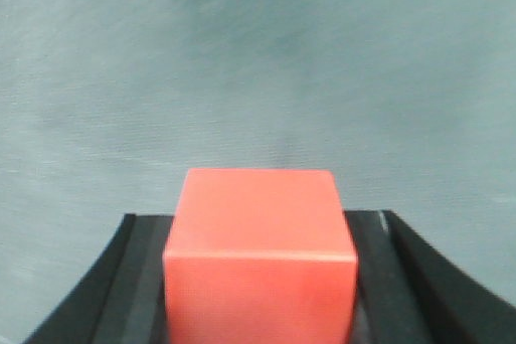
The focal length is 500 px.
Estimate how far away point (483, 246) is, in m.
0.224
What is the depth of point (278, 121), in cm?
22.0
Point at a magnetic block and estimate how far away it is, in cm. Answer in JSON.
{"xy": [262, 273], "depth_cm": 8.8}
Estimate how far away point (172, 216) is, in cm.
11.4
